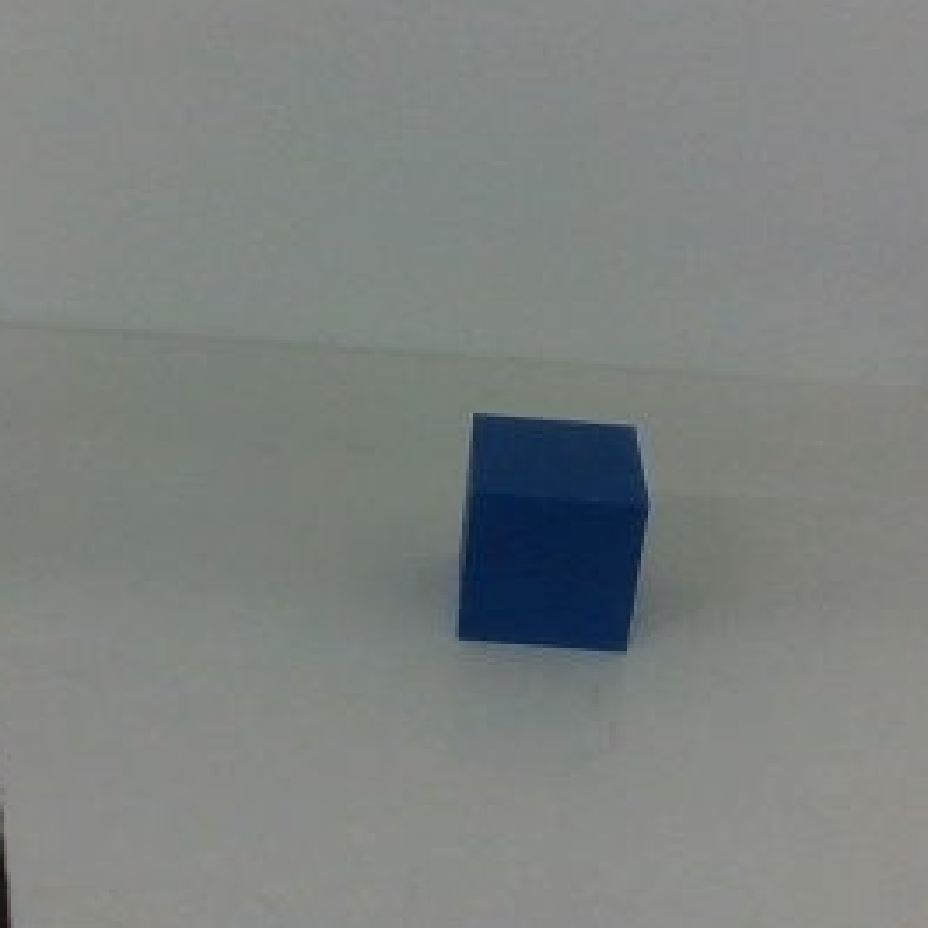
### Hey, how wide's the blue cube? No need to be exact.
Around 5 cm.

